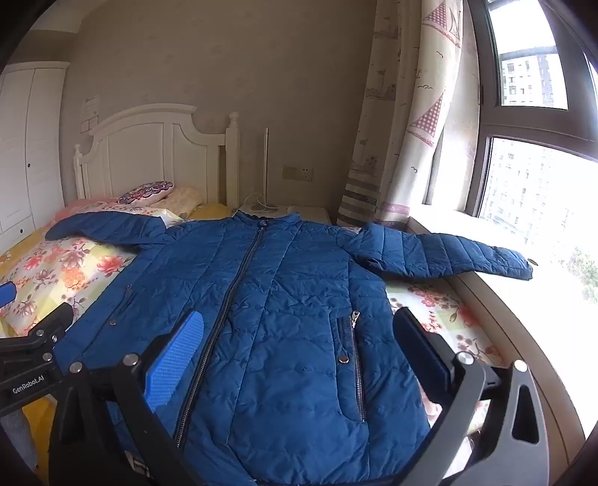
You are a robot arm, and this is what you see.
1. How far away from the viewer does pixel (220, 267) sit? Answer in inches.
Roughly 17.3 inches
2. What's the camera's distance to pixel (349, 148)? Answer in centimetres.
Roughly 124.3 centimetres
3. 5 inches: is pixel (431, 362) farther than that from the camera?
No
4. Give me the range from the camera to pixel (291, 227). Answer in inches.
Roughly 24.9 inches
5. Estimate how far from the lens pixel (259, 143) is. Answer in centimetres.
Roughly 123.8 centimetres
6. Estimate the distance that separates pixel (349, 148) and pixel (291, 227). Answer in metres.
Roughly 0.860 metres
